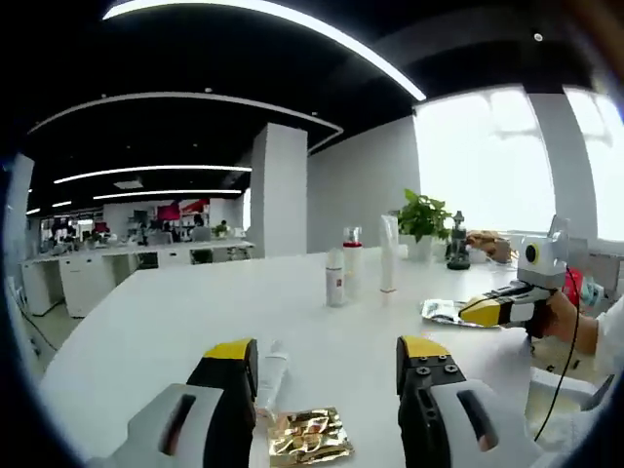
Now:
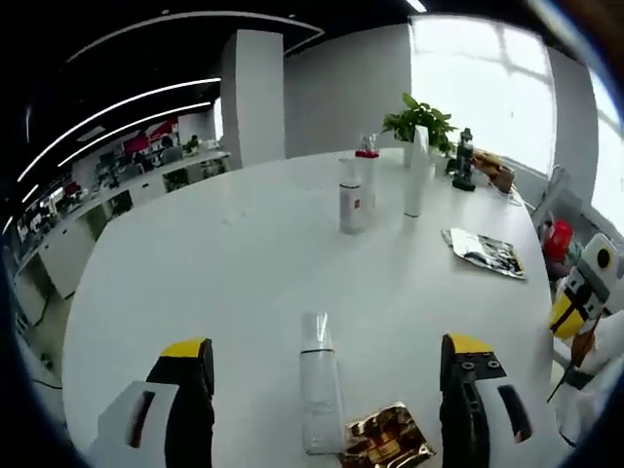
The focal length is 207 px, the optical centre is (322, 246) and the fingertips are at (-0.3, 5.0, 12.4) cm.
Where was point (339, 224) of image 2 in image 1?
[326, 301]
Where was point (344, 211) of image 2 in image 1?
[329, 289]
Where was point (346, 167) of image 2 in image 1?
[331, 252]
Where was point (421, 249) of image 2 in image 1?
[395, 317]
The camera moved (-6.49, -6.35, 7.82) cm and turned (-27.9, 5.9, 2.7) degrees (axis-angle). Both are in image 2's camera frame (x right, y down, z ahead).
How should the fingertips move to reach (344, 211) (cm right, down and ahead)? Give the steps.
Same point in image 1: (329, 289)
Lens distortion: small
With the camera's turn undone = (329, 289) rotated by (27.9, -5.9, -2.7) degrees = (307, 186)
Shift in x = 307 - 344 = -37 px
Pixels from centre = 307 - 322 = -15 px
Depth = (focal length * move right - pixels from centre * move ahead) / shift = (207 * (-6.49) - (-15) * 7.82) / (-37) = (-1343.43 - (-117.3)) / (-37) = -1226.13 / (-37) = 33.1 cm
Right of the camera ~ 3.6 cm
Down from the camera ~ -5.7 cm
Offset = (right, down, depth) - fingertips = (3.6, -5.7, 33.1) - (-0.3, 5.0, 12.4) = (3.9, -10.7, 20.7) cm
Between the fingers? no
